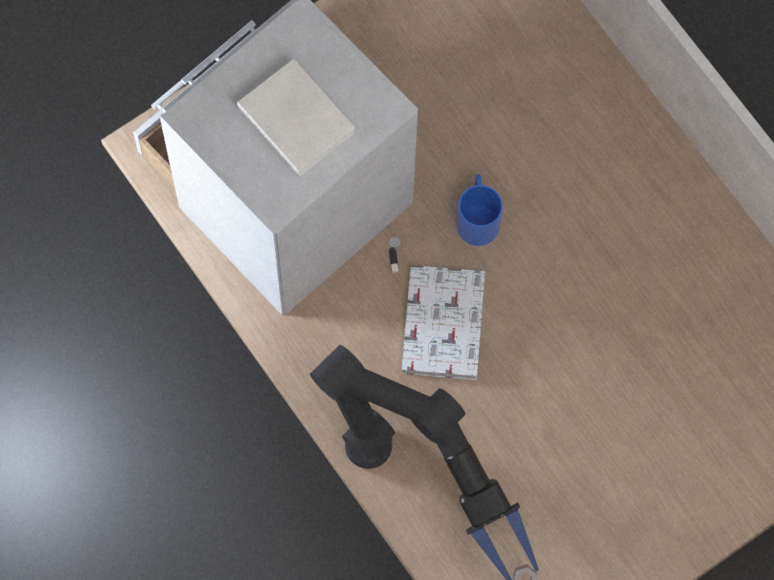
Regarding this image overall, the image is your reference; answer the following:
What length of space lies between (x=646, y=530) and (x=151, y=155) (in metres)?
1.149

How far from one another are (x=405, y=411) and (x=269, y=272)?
0.378 m

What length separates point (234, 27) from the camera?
564.9 cm

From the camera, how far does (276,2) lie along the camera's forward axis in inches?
223.10

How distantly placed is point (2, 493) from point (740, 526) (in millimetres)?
1565

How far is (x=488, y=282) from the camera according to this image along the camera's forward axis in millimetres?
4856

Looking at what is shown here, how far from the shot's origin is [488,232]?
4808 mm

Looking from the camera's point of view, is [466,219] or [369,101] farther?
[466,219]

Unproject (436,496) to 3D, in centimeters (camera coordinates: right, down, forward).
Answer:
(9.1, 37.8, 473.5)

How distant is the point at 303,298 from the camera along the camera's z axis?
4841mm

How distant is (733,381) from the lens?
15.759 ft

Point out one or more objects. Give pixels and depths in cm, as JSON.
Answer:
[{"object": "book", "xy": [443, 322], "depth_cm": 480.1}, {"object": "plug", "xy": [393, 259], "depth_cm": 485.2}]

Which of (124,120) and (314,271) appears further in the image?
(124,120)

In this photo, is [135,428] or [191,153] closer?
[191,153]

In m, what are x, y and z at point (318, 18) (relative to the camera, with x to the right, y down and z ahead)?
(-0.119, -0.469, 4.485)

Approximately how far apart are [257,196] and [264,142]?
0.098 m

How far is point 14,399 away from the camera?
5401mm

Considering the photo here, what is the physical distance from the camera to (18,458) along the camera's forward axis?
536.4 centimetres
